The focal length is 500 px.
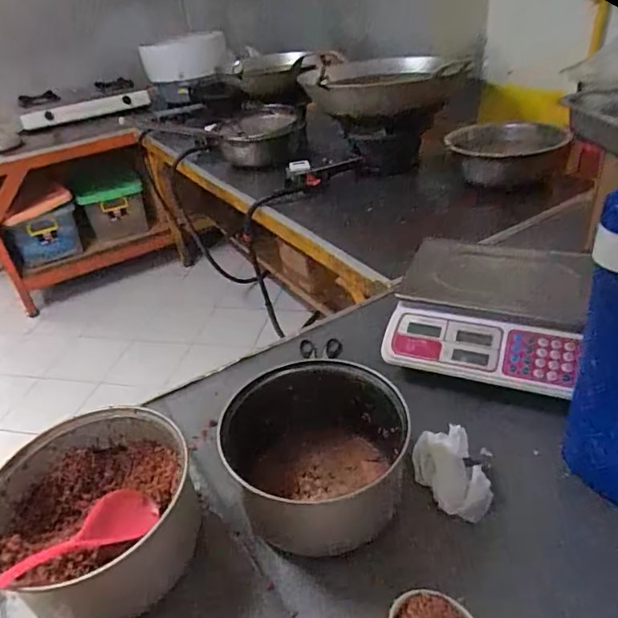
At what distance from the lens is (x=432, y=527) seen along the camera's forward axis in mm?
605

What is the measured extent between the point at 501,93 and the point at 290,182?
0.638m

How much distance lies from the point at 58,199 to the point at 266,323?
4.158 feet

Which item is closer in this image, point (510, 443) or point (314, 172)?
point (510, 443)

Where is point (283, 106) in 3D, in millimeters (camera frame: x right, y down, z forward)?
(-90, -718, 1778)

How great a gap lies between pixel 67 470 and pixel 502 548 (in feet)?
1.807

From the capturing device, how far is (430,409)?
810 millimetres

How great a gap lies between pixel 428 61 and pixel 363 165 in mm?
408

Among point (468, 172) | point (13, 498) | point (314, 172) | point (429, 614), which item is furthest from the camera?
point (314, 172)

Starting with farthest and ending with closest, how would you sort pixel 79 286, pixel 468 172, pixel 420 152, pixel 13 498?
pixel 79 286 → pixel 420 152 → pixel 468 172 → pixel 13 498

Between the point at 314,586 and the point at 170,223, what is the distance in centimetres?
242.5

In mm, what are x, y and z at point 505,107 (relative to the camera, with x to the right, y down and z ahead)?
(560, -574, 1432)

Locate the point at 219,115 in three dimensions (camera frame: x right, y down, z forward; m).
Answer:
(-0.385, -0.831, 2.159)

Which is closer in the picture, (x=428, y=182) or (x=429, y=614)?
(x=429, y=614)

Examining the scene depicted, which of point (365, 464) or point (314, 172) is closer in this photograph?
point (365, 464)

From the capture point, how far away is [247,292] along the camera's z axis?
8.166 feet

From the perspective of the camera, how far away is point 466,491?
0.628 m

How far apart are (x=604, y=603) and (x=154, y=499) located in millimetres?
520

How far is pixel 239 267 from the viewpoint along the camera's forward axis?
102.74 inches

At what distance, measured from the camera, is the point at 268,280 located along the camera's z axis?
7.834ft

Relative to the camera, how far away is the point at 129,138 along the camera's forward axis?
235.4 centimetres

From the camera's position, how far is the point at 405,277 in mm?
1004

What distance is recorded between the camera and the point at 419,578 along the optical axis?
55.8 centimetres
